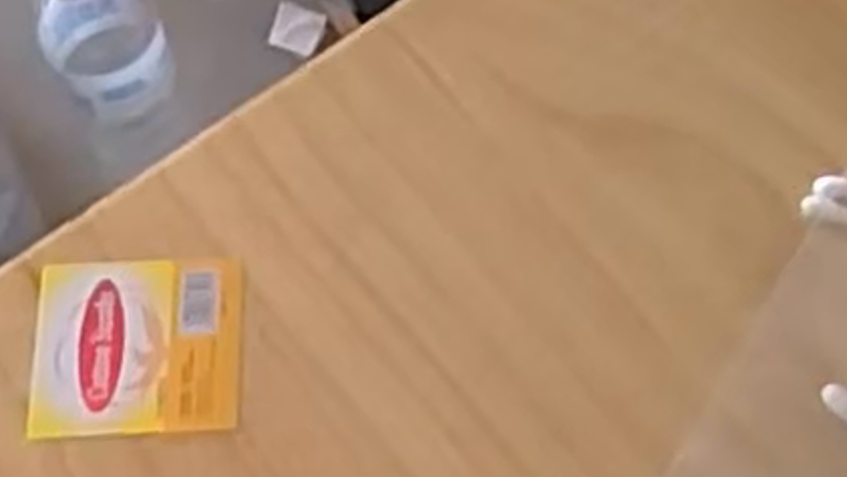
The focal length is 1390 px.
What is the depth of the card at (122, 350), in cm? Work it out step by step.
Edges: (31, 350), (242, 350)
Actual size ≈ 4.4 cm
Size in pixels = 242 − 31 = 211 px
Depth = focal length × actual size ÷ size in pixels = 1390 × 4.4 ÷ 211 = 29.0 cm
